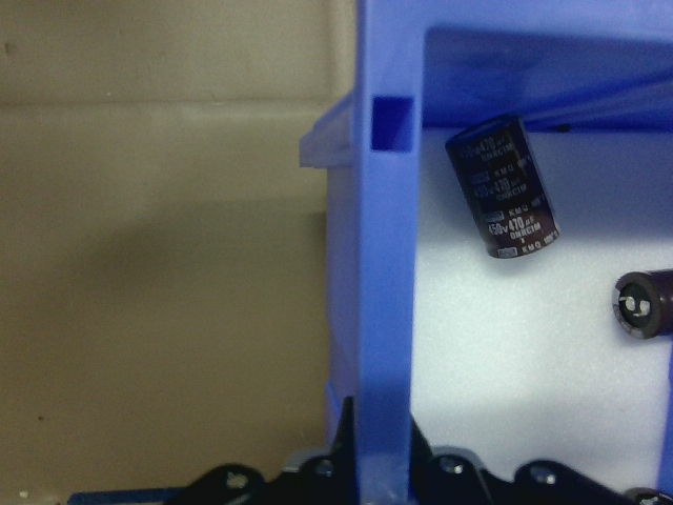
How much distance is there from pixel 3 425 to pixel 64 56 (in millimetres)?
226

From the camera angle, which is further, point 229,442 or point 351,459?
point 229,442

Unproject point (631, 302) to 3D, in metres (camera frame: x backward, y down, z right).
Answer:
(-0.250, 0.026, 0.149)

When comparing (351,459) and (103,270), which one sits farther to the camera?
(103,270)

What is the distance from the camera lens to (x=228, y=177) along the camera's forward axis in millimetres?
291

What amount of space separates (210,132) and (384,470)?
0.229m

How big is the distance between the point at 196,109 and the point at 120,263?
0.102m

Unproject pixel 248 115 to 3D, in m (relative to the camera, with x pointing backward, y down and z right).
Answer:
(-0.288, -0.081, -0.055)

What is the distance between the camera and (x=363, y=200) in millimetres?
103

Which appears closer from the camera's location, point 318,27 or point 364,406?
point 364,406

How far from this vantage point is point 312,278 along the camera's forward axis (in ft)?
0.985

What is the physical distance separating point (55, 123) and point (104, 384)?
6.27 inches

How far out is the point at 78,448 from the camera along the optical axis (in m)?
0.304

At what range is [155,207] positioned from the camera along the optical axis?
29.0 cm

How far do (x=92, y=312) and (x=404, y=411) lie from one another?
0.245 meters

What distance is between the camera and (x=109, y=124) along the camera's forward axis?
0.283 meters

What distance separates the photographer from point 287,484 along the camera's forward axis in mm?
110

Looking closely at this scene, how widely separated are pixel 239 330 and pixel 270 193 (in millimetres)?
88

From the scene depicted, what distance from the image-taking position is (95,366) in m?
0.299

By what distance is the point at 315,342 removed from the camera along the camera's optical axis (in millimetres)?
307

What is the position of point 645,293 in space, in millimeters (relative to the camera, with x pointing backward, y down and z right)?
(-241, 21, 151)
